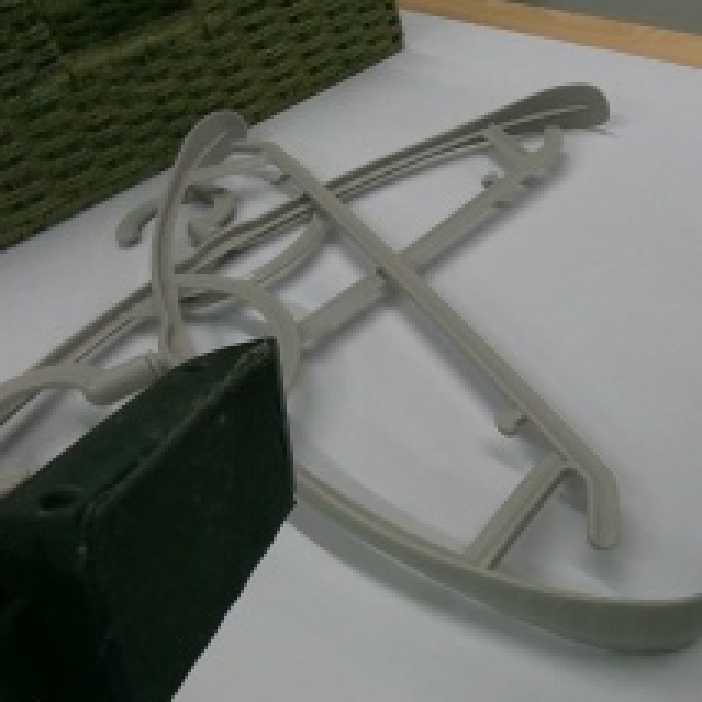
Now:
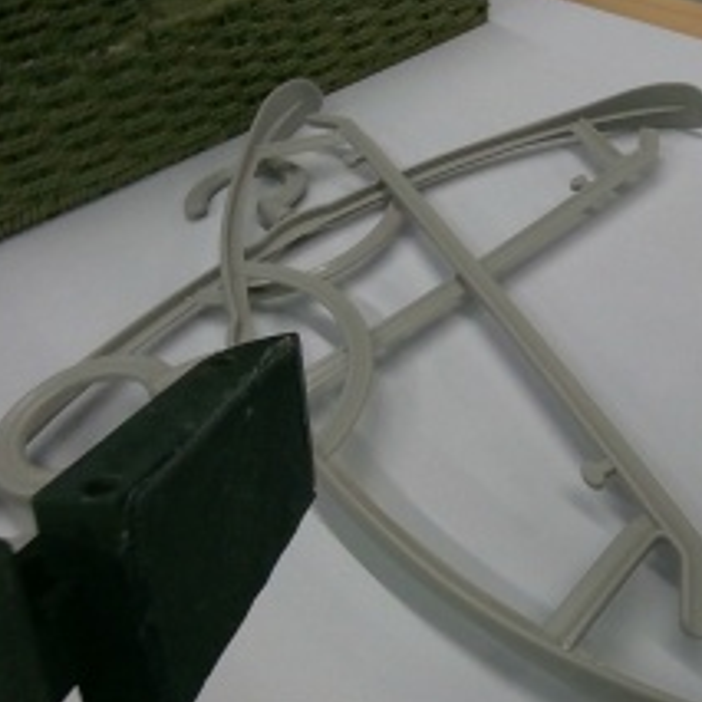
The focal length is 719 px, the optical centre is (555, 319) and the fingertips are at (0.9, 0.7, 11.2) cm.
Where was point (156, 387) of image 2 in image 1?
[96, 391]
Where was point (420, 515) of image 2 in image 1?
[350, 479]
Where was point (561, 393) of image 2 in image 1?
[477, 360]
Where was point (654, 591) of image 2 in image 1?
[567, 523]
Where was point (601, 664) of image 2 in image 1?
[516, 577]
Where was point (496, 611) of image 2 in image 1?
[418, 544]
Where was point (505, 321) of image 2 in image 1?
[427, 306]
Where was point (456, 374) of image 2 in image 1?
[381, 356]
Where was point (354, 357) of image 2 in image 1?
[282, 350]
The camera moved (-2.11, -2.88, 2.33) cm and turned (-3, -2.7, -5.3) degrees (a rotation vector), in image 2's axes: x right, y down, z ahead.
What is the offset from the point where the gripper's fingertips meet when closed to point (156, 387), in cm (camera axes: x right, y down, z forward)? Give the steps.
Match in image 1: (96, 391)
Lens distortion: small
With the camera's turn undone = (96, 391) rotated by (3, 2.7, 5.3) degrees = (140, 312)
Parallax in y = 312 - 387 = -75 px
Pixels from centre = 312 - 319 = -7 px
Depth = (focal length · move down - pixels from centre · move ahead) / parallax = (719 · (-2.88) - (-7) · 2.33) / (-75) = (-2070.72 - (-16.31)) / (-75) = -2054.41 / (-75) = 27.4 cm
Right of the camera ≈ -15.4 cm
Down from the camera ≈ 2.6 cm
Offset = (right, down, depth) - fingertips = (-15.4, 2.6, 27.4) - (0.9, 0.7, 11.2) = (-16.3, 1.9, 16.2) cm
Would closing now pinch that exact spot? no
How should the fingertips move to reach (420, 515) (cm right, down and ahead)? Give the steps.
Match in image 1: (350, 479)
Lens distortion: small
With the camera's turn undone = (350, 479) rotated by (3, 2.7, 5.3) degrees = (376, 421)
Parallax in y = 421 - 515 = -94 px
Pixels from centre = 421 - 319 = 102 px
Depth = (focal length · move down - pixels from centre · move ahead) / parallax = (719 · (-2.88) - 102 · 2.33) / (-94) = (-2070.72 - 237.66) / (-94) = -2308.38 / (-94) = 24.6 cm
Right of the camera = (x - centre x) · depth / focal length = (420 - 555) · 24.6 / 719 = -4.6 cm
Down from the camera = (y - centre y) · depth / focal length = (515 - 319) · 24.6 / 719 = 6.7 cm
Offset = (right, down, depth) - fingertips = (-4.6, 6.7, 24.6) - (0.9, 0.7, 11.2) = (-5.5, 6.0, 13.4) cm
Would closing now pinch that exact spot? no
